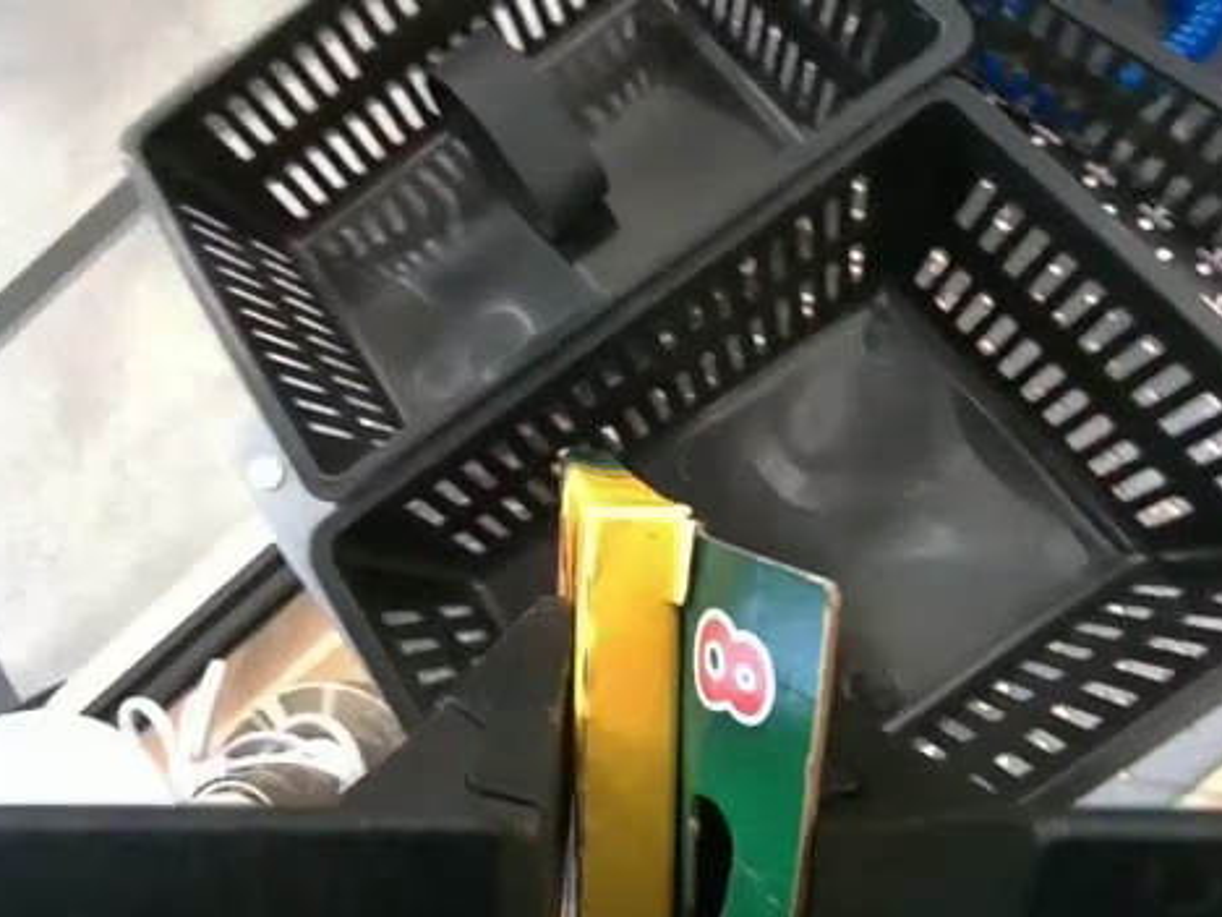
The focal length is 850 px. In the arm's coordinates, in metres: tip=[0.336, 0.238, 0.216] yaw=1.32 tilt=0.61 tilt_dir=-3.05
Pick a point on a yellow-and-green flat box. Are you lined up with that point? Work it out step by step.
Yellow-and-green flat box: pixel (698, 664)
Spot straight below the gripper: (671, 646)
Error right in the picture ≈ 0.013 m
Error up in the picture ≈ -0.006 m
Picture right, in the arm's axes = (cos(yaw), sin(yaw)) = (cos(1.32), sin(1.32)) = (0.248, 0.969)
Picture up, in the arm's axes = (-sin(yaw), cos(yaw)) = (-0.969, 0.248)
Move = error right × picture right + error up × picture up = 0.013 × (0.248, 0.969) + (-0.006) × (-0.969, 0.248) = (0.009, 0.011) m
Goal = tip + move = (0.336, 0.238) + (0.009, 0.011) = (0.345, 0.249) m
Distance to move = √(0.009² + 0.011²) = 0.014 m
Lined up (within 0.02 m)? 0.014 < 0.02, so yes
